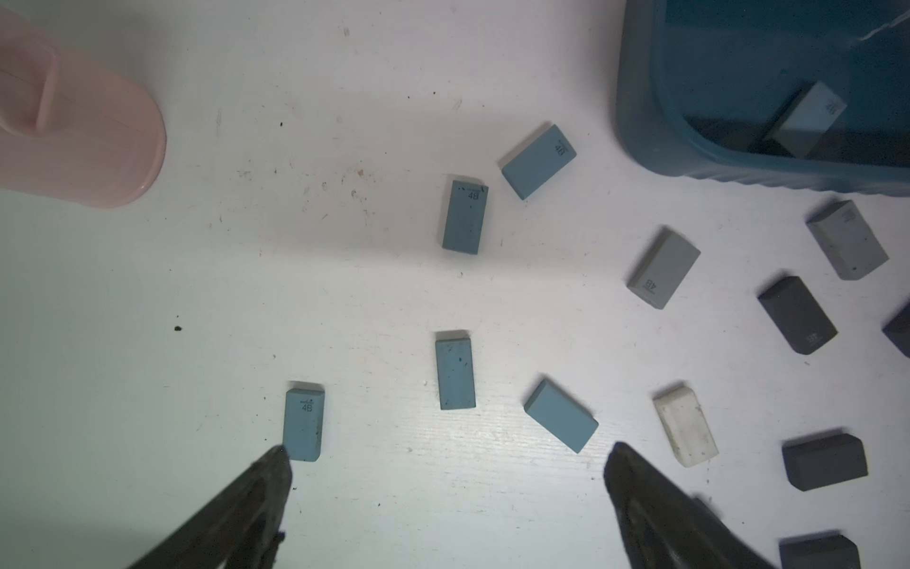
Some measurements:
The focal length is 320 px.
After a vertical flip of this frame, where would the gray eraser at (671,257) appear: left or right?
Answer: right
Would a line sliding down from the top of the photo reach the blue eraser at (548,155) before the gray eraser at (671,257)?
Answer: yes
